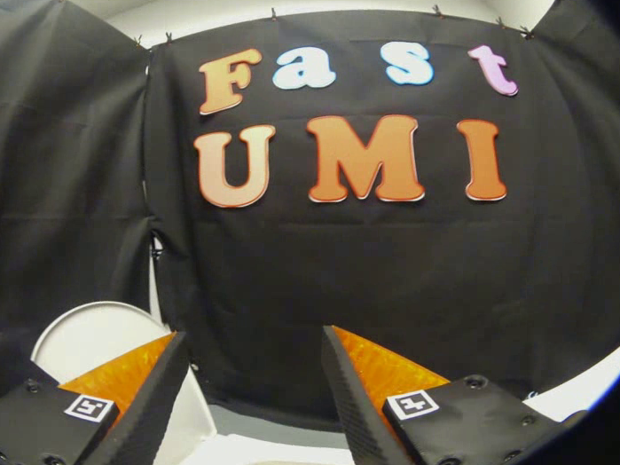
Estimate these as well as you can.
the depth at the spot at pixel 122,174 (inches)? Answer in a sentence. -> From the viewpoint of this photo, the spot at pixel 122,174 is 43.2 in away.
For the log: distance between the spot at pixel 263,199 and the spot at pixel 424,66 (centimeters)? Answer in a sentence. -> Measured in 3D, the distance from the spot at pixel 263,199 to the spot at pixel 424,66 is 87.9 cm.
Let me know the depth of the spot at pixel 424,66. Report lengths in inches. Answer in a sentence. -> From where the picture was taken, the spot at pixel 424,66 is about 33.1 in away.
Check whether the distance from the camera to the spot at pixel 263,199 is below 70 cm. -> No.
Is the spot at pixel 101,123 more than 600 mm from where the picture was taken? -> Yes.
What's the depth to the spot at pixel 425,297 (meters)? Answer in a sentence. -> From the viewpoint of this photo, the spot at pixel 425,297 is 0.917 m away.
